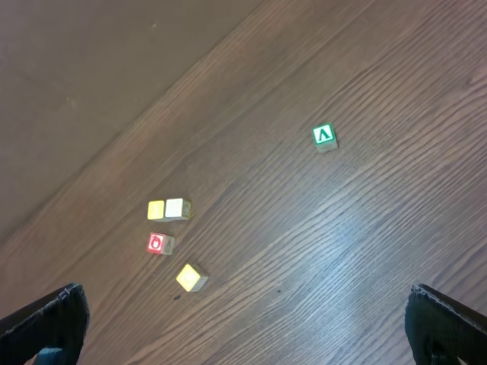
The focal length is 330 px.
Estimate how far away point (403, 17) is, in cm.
50.7
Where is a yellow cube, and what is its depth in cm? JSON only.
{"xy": [192, 278], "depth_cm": 49.0}
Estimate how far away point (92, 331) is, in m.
0.566
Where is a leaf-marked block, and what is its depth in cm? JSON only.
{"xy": [325, 140], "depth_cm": 46.9}
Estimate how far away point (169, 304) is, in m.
0.526
